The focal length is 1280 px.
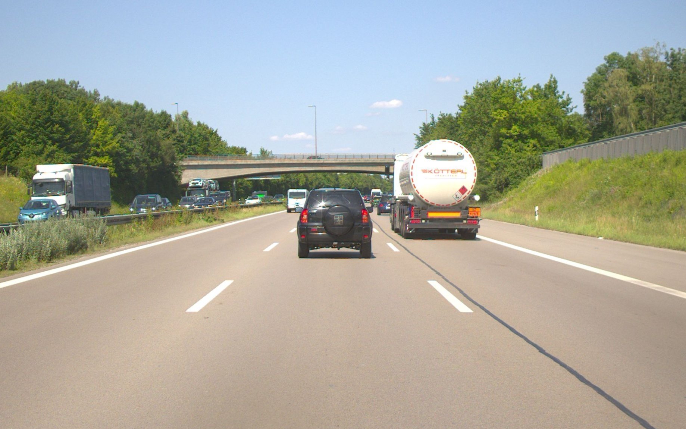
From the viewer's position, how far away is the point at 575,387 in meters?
10.1

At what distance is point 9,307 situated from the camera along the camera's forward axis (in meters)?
17.0

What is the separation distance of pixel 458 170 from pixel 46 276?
21257 millimetres

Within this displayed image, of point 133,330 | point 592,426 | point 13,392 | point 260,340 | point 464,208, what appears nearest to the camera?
point 592,426

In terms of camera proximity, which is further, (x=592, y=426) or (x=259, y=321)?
(x=259, y=321)

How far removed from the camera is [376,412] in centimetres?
892

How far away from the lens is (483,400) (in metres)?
9.47

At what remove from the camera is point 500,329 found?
573 inches

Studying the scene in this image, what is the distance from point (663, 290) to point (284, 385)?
1205 cm

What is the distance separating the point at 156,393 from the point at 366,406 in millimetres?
1682

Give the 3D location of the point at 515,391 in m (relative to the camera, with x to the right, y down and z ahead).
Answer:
(1.35, 1.37, 9.97)

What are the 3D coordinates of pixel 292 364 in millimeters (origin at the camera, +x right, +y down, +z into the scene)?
(-452, 1326, 11411)

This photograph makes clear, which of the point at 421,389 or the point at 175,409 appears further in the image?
the point at 421,389

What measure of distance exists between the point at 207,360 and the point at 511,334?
3936 millimetres

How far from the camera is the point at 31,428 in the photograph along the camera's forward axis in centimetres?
830

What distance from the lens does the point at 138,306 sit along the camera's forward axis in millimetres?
17154

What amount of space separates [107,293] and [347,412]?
35.9 ft

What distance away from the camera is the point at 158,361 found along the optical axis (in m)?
11.6

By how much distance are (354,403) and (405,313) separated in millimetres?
7147

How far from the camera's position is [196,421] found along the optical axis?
28.0 ft

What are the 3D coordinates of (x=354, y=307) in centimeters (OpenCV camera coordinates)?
(16, 125, 1718)

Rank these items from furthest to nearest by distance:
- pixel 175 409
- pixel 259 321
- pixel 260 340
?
pixel 259 321 > pixel 260 340 > pixel 175 409

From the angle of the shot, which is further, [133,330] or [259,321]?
[259,321]
